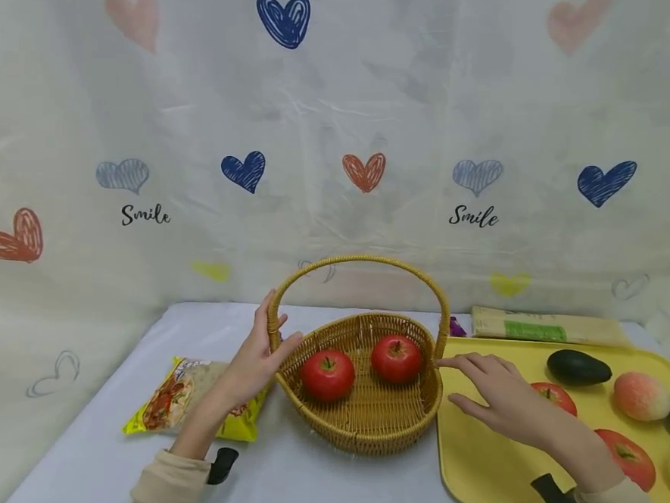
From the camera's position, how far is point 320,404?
22.55 inches

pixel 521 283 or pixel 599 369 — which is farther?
pixel 521 283

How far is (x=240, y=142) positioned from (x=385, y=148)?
251 millimetres

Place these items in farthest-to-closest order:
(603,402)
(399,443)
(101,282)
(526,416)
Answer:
(101,282)
(603,402)
(399,443)
(526,416)

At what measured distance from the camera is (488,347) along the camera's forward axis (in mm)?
645

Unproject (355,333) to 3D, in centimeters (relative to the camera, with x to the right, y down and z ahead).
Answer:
(4.0, 17.1, 66.9)

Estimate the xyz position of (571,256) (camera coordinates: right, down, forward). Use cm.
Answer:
(43.4, 1.1, 61.5)

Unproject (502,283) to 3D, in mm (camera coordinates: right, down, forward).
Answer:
(336, 73, 686)

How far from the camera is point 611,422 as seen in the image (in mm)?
511

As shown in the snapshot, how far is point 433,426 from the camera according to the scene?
52.4cm

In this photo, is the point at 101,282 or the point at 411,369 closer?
the point at 411,369

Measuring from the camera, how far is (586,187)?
0.552 meters

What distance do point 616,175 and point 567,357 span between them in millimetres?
339

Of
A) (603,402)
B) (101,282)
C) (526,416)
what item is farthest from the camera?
(101,282)

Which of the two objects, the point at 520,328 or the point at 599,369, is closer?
the point at 599,369

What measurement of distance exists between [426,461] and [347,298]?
389 millimetres

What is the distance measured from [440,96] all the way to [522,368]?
0.529m

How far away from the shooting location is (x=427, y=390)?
57.0 centimetres

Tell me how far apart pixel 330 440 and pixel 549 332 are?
45.1 centimetres

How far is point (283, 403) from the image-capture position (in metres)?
0.589

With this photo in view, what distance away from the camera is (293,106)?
0.588 meters

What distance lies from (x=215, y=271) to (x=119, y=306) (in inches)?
6.92

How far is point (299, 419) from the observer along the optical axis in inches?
22.12
